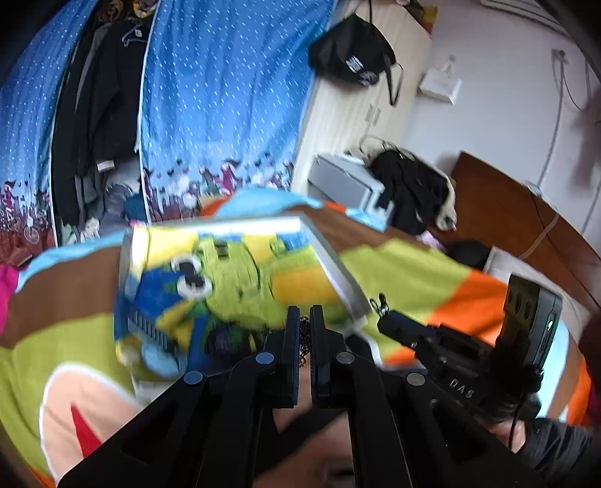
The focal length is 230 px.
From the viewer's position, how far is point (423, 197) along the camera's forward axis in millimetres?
806

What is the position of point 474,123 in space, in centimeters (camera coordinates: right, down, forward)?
(95.5, -71.6, 84.6)

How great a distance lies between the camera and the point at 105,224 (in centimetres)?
79.5

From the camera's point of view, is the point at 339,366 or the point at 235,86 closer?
the point at 339,366

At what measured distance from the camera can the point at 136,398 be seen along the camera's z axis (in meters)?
0.170

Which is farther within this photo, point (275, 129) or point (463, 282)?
point (275, 129)

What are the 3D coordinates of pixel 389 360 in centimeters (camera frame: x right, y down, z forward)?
(14.6, 17.9, 33.6)

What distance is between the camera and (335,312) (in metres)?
0.358

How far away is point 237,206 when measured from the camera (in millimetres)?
536

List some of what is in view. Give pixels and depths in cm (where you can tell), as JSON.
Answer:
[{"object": "blue dotted curtain", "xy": [225, 94], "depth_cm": 65.0}, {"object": "cartoon-print box", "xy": [233, 285], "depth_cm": 33.2}, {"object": "gold chain", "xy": [305, 340]}, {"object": "clip", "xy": [383, 305]}, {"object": "multicolour bedspread", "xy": [413, 270], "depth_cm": 50.6}]

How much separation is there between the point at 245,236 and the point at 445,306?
1.427 feet

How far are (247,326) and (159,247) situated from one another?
0.187m

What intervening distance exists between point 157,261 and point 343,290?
31.2 centimetres

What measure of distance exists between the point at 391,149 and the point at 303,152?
1.339ft

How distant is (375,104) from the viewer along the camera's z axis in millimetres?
970

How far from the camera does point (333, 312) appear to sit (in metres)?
0.357

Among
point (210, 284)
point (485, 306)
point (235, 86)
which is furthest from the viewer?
point (235, 86)

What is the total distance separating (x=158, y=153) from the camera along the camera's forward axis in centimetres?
63.6
